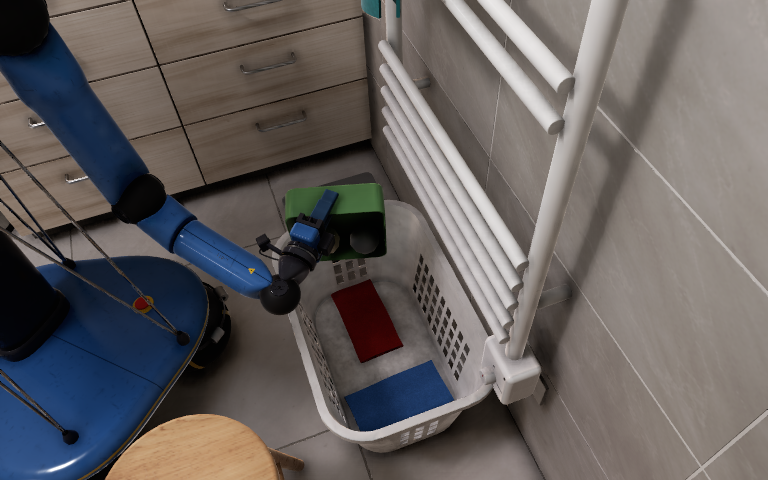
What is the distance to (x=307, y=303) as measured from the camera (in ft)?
5.29

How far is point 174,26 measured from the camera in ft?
4.81

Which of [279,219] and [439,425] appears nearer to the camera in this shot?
[439,425]

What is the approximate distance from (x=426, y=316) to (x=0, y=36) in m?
1.10

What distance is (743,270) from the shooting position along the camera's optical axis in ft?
1.96

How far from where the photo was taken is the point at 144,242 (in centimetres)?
184.6

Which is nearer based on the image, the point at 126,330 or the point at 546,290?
the point at 546,290

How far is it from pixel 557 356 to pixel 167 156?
122.0 centimetres

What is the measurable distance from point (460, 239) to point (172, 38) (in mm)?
908

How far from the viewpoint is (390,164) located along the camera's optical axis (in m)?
1.89

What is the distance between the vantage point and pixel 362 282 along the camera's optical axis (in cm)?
170.4

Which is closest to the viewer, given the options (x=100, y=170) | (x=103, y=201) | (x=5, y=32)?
(x=5, y=32)

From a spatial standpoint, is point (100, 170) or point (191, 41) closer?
point (100, 170)

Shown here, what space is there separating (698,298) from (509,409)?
87.1cm

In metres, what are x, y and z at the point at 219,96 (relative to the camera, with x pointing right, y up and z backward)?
(-0.448, 0.391, -1.654)

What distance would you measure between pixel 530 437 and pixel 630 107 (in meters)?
0.92

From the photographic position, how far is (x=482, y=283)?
1036mm

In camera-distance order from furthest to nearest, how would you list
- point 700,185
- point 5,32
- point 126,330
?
point 126,330 → point 5,32 → point 700,185

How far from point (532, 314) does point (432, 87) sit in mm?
578

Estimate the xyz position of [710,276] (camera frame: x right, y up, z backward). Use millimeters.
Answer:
(347, -39, -646)

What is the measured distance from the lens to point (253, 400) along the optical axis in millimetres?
1519

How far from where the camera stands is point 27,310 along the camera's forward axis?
4.177 ft

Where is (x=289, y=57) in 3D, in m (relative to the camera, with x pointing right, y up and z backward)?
(-0.255, 0.492, -1.640)
